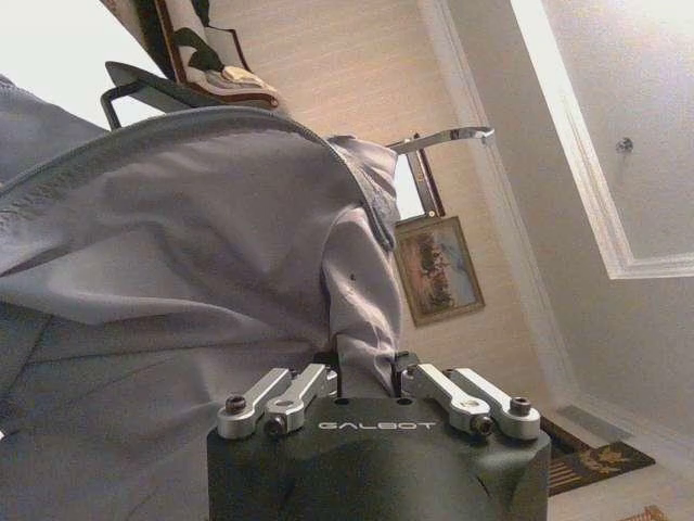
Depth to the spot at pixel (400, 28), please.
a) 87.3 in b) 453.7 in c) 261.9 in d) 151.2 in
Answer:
d
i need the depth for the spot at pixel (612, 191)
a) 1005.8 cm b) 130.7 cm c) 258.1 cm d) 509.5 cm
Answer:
c
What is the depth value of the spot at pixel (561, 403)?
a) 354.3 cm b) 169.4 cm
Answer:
a
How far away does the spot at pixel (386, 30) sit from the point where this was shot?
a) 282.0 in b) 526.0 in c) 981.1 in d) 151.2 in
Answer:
d
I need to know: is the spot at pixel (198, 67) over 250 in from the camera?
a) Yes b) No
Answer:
b
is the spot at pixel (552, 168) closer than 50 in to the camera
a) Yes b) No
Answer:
b
